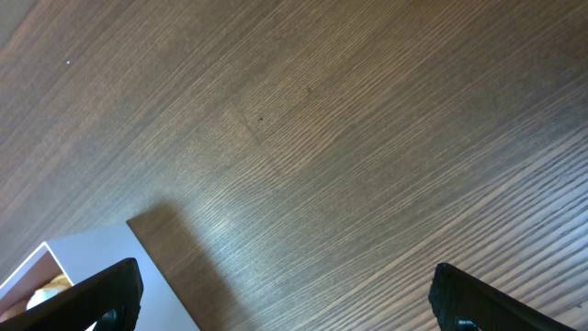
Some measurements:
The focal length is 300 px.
which of the point at (277, 251) and the point at (506, 203) does the camera see from farther away
Answer in a sentence.
Answer: The farther one is the point at (277, 251).
camera-to-point at (209, 290) minus camera-to-point at (396, 95)? (Unit: inches) Tell me briefly.
Answer: 1.9 inches behind.
Length of the straight line joining the point at (209, 290) and the point at (396, 95)? (Unit: inches) Answer in a sentence.
Answer: I'd say 10.9 inches.
From the camera, how far is the point at (480, 37)? (Unit: inches) Answer in a sentence.
Answer: It's about 10.1 inches away.
For the point at (15, 129) and the point at (394, 22), whose distance to the camera is larger? Answer in a sentence.
Answer: It's the point at (15, 129).
Give me the direct distance from the point at (394, 22) to the point at (480, 37). (Unit: inches) Tell me briefly.
Answer: 2.9 inches
